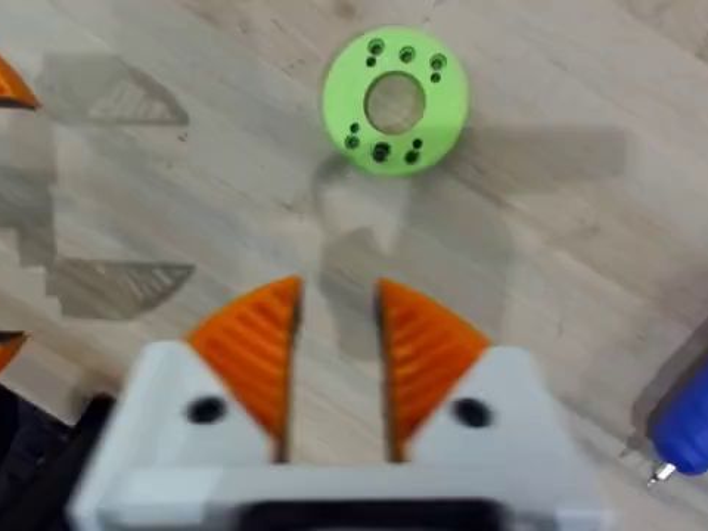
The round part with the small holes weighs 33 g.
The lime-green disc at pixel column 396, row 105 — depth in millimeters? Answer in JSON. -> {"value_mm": 345}
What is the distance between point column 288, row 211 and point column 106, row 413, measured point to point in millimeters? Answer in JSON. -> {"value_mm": 199}
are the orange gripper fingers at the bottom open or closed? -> Open, with a gap between them
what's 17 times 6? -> 102
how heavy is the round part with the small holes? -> 33 g
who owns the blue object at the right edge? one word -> Unknown
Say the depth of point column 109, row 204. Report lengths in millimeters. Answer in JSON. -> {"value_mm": 369}
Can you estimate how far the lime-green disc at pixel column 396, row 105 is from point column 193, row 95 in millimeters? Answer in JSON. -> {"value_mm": 132}
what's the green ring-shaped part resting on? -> It's lying on a pale wood-look surface.
